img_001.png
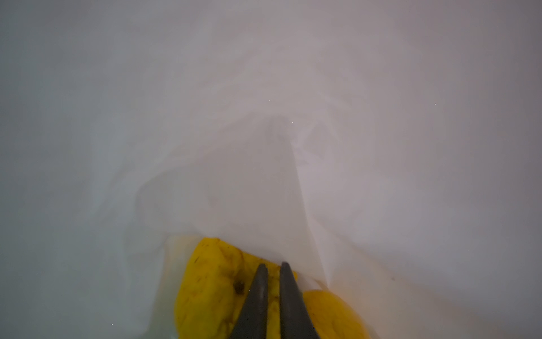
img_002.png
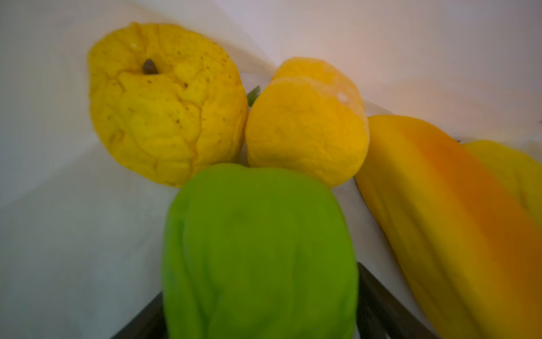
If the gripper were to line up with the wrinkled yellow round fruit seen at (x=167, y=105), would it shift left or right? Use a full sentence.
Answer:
Aligning the TCP with the wrinkled yellow round fruit seen at (x=167, y=105) requires a shift to the left.
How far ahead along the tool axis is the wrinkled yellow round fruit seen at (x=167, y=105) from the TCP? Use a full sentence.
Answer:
The approach depth from the fingertips to the wrinkled yellow round fruit seen at (x=167, y=105) is about 1.1 cm.
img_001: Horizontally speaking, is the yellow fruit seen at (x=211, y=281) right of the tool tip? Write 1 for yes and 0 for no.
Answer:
0
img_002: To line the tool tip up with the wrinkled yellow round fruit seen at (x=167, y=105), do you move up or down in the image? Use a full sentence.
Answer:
Aiming the end effector at the wrinkled yellow round fruit seen at (x=167, y=105) requires, in the camera image, a move up.
